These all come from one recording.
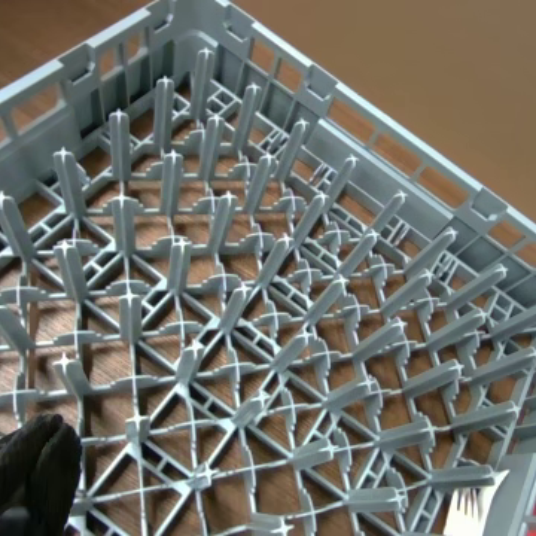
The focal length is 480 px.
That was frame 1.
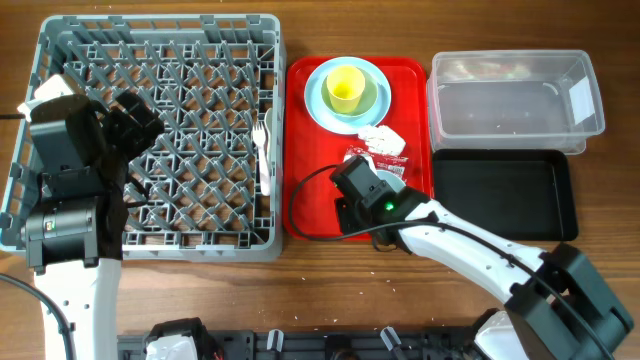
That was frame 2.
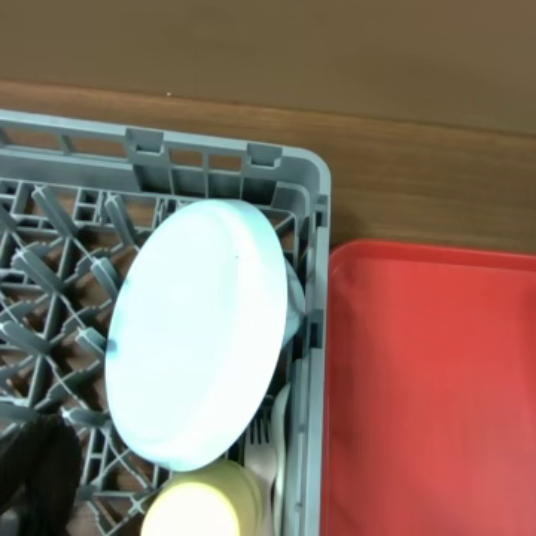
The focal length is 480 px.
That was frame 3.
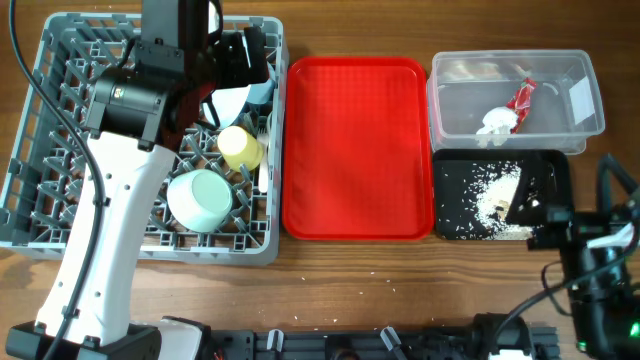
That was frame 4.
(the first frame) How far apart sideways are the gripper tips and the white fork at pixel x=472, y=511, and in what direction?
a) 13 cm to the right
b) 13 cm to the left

a

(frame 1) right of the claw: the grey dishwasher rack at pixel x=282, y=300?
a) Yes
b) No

b

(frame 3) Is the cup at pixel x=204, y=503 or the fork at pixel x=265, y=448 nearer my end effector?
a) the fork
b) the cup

b

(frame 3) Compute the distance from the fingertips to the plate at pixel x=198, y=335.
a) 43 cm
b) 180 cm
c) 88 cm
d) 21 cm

d

